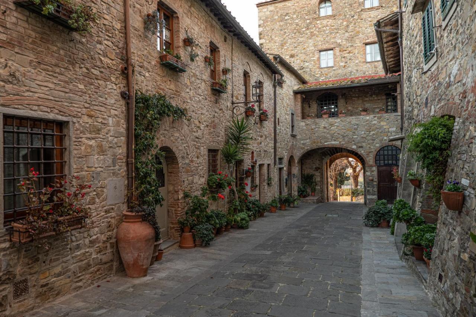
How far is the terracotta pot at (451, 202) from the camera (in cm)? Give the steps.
Edge pixels: (441, 198), (464, 198)
True span ≈ 27.8 cm
Apparent span = 464 - 441 = 23 px
Focal length ≈ 320 px
Distance = focal length · true span / apparent span = 320 · 27.8 / 23 = 386.8 cm
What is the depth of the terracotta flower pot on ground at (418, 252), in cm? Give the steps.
Edge pixels: (418, 245), (418, 260)
True span ≈ 25.7 cm
Apparent span = 260 - 245 = 15 px
Distance = focal length · true span / apparent span = 320 · 25.7 / 15 = 548.3 cm
